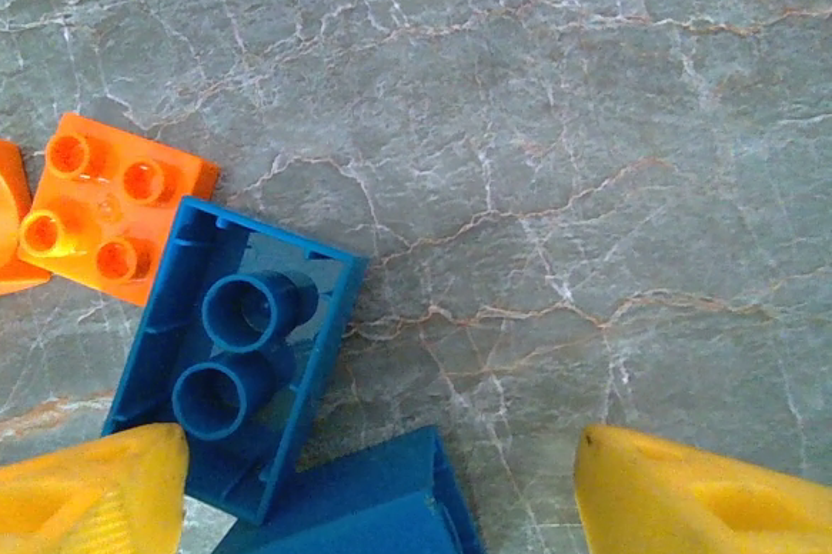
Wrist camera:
**From the middle of the image, which direction, left or right, should a sideways sweep go so that it reaches the border having never met the blue lego at (247, 314)?**
Right.

**Turn this photo 90° to the right: does the blue lego at (247, 314) end up below or above the orange brick at (97, 224)?**
Below.

**Rotating the picture 90 degrees counterclockwise, which would sit farther left, the blue lego at (247, 314) or the orange brick at (97, 224)?**
The orange brick.

